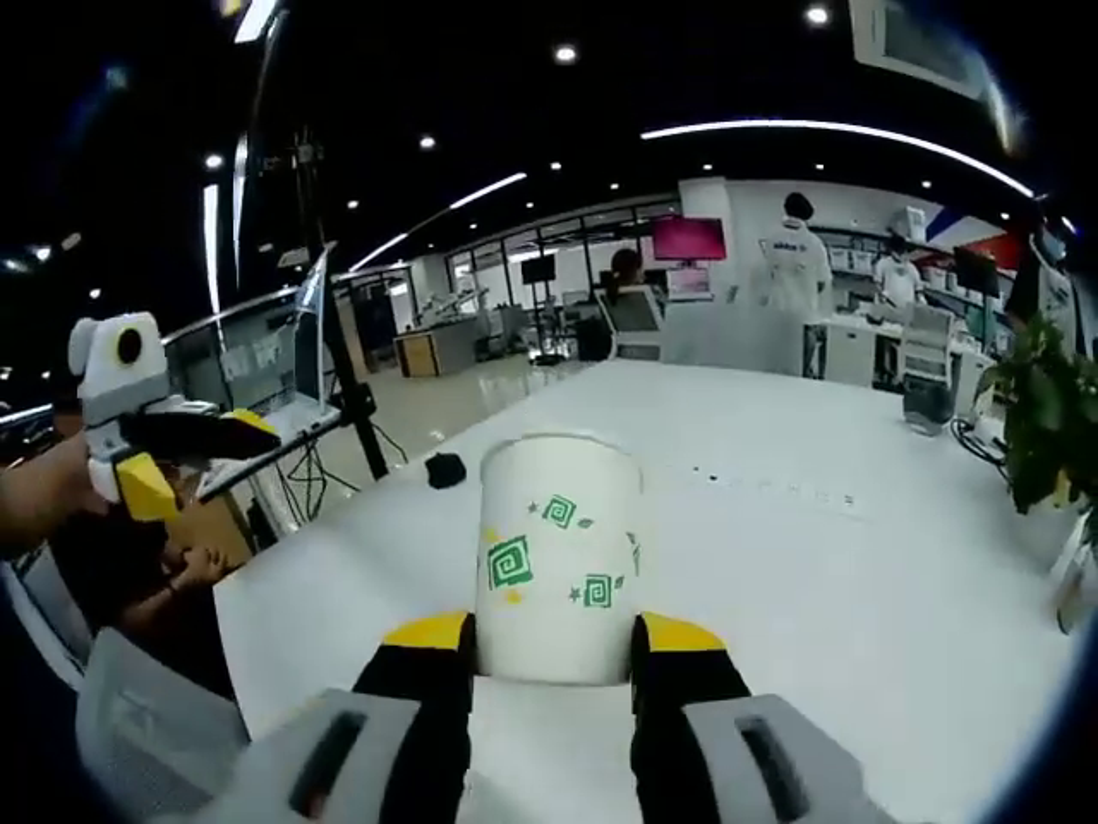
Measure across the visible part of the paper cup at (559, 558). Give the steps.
Actual size ~ 5.2 cm
Opposite edges: (479, 555), (639, 561)
Apparent size = sqrt((639 - 479)**2 + (561 - 555)**2) = 160 px
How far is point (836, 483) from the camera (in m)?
0.39
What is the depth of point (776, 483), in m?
0.43
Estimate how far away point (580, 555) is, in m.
0.10
